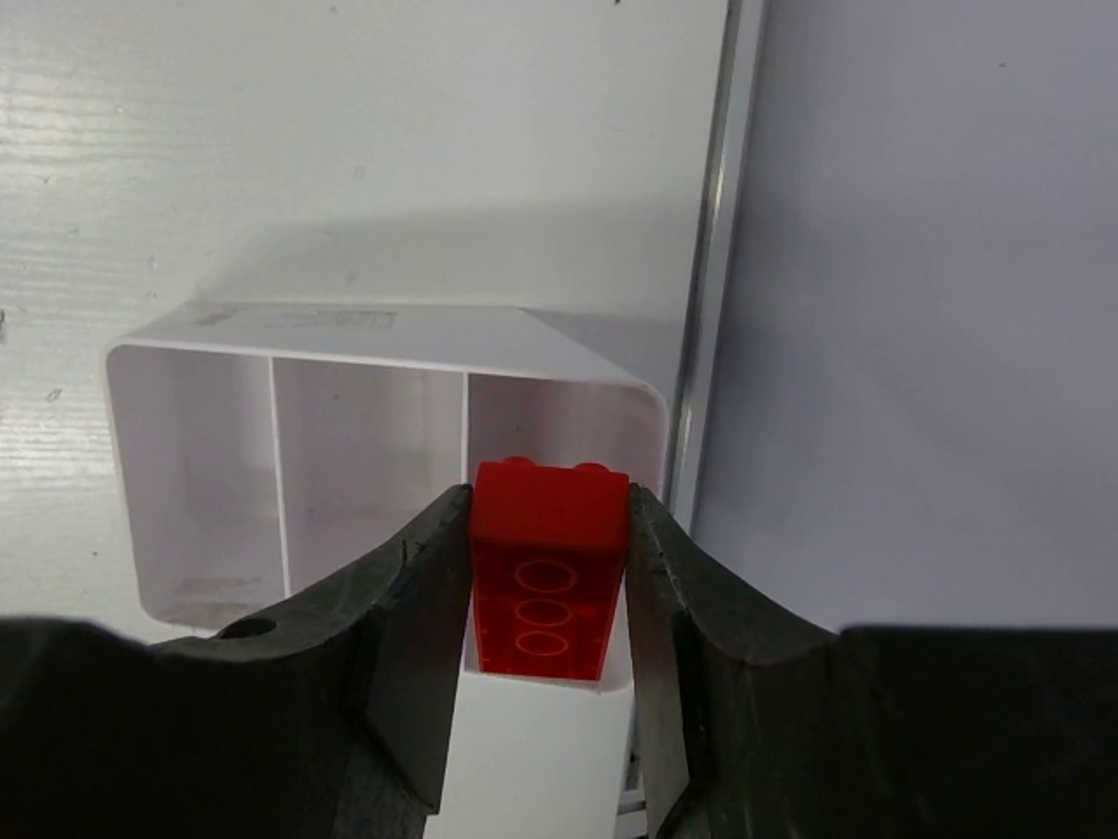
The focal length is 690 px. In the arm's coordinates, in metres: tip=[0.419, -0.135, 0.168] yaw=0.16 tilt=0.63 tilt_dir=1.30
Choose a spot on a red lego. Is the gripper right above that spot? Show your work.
Red lego: at (545, 586)
Spot straight below the gripper: (548, 500)
Gap right in the picture ~ -0.002 m
Gap up in the picture ~ -0.015 m
Picture right, in the arm's axes = (cos(yaw), sin(yaw)) = (cos(0.16), sin(0.16)) = (0.987, 0.159)
Picture up, in the arm's axes = (-sin(yaw), cos(yaw)) = (-0.159, 0.987)
Move = gap right * picture right + gap up * picture up = -0.002 * (0.987, 0.159) + (-0.015) * (-0.159, 0.987) = (0.000, -0.015) m
Goal = tip + move = (0.419, -0.135) + (0.000, -0.015) = (0.419, -0.150) m
Length of the move = sqrt(0.000**2 + (-0.015)**2) = 0.015 m
Lined up (within 0.02 m)? 0.015 < 0.02, so yes
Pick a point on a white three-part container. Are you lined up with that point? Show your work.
White three-part container: at (351, 322)
Spot straight below the gripper: (548, 500)
Gap right in the picture ~ -0.040 m
Gap up in the picture ~ 0.023 m
Picture right, in the arm's axes = (cos(yaw), sin(yaw)) = (cos(0.16), sin(0.16)) = (0.987, 0.159)
Picture up, in the arm's axes = (-sin(yaw), cos(yaw)) = (-0.159, 0.987)
Move = gap right * picture right + gap up * picture up = -0.040 * (0.987, 0.159) + 0.023 * (-0.159, 0.987) = (-0.043, 0.016) m
Goal = tip + move = (0.419, -0.135) + (-0.043, 0.016) = (0.376, -0.119) m
Length of the move = sqrt((-0.043)**2 + 0.016**2) = 0.046 m
Lined up (within 0.02 m)? 0.046 >= 0.02, so no
